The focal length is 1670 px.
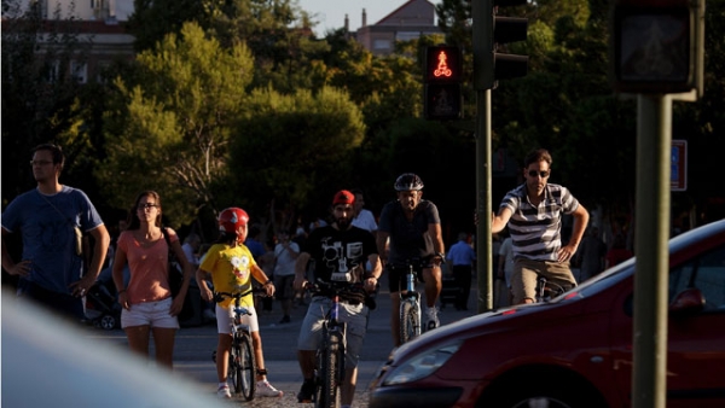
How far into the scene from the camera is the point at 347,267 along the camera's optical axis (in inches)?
452

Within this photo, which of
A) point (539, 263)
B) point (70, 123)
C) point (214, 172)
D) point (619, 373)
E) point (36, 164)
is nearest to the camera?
point (619, 373)

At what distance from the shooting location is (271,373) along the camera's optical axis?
15.8 metres

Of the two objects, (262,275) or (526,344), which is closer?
(526,344)

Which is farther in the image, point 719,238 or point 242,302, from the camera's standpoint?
point 242,302

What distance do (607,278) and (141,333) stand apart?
440 cm

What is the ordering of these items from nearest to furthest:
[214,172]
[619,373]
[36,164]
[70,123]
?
[619,373] → [36,164] → [70,123] → [214,172]

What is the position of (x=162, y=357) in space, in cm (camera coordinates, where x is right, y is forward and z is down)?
(-141, 1177, 109)

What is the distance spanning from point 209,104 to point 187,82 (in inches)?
57.2

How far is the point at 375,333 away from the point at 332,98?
4993 centimetres

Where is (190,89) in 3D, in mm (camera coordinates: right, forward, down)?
(-7932, 76875, -5260)

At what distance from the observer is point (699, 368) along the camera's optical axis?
7668 mm

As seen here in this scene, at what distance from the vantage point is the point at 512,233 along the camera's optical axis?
12.7 m

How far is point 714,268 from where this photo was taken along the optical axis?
8016 millimetres

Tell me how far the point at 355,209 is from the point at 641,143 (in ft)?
42.9

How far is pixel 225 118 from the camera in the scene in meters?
78.0

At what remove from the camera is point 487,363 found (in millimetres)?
7918

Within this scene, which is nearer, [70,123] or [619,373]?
[619,373]

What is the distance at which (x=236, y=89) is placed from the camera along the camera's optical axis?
255 ft

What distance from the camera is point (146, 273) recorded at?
11.7 meters

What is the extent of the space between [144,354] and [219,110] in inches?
2626

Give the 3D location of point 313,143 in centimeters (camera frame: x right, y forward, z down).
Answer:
(-213, 7256, -265)

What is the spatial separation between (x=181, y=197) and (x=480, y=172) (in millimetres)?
64925
